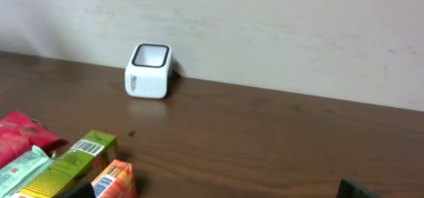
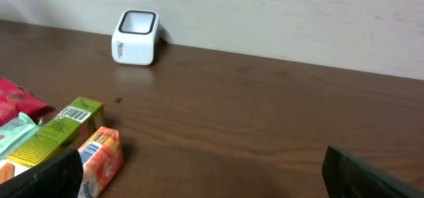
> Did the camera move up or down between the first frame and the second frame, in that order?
down
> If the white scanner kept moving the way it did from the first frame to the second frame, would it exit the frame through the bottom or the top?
the top
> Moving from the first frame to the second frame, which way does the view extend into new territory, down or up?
down
